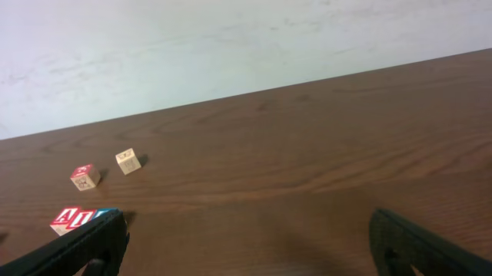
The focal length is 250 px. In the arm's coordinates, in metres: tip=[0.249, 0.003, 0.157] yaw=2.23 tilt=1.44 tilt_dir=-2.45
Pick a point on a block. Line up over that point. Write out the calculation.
Block: pixel (127, 160)
Spot straight below the gripper: below the image
Gap right in the image ≈ -0.237 m
Gap up in the image ≈ 0.276 m
Image right, in the arm's axes = (cos(yaw), sin(yaw)) = (cos(2.23), sin(2.23)) = (-0.612, 0.790)
Image up, in the arm's axes = (-sin(yaw), cos(yaw)) = (-0.790, -0.612)
Move = gap right · image right + gap up · image up = -0.237 · (-0.612, 0.790) + 0.276 · (-0.790, -0.612) = (-0.073, -0.356) m
New position = tip + move = (0.249, 0.003) + (-0.073, -0.356) = (0.176, -0.353) m
Length of the move = √((-0.073)² + (-0.356)²) = 0.363 m
Lined up before moving (within 0.02 m)? 0.363 ≥ 0.02, so no
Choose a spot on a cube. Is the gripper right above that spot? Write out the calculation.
Cube: pixel (58, 225)
Spot straight below the gripper: below the image
Gap right in the image ≈ -0.279 m
Gap up in the image ≈ 0.148 m
Image right, in the arm's axes = (cos(yaw), sin(yaw)) = (cos(2.23), sin(2.23)) = (-0.612, 0.790)
Image up, in the arm's axes = (-sin(yaw), cos(yaw)) = (-0.790, -0.612)
Move = gap right · image right + gap up · image up = -0.279 · (-0.612, 0.790) + 0.148 · (-0.790, -0.612) = (0.054, -0.311) m
New position = tip + move = (0.249, 0.003) + (0.054, -0.311) = (0.303, -0.308) m
Length of the move = √(0.054² + (-0.311)²) = 0.316 m
Lined up (within 0.02 m)? 0.316 ≥ 0.02, so no
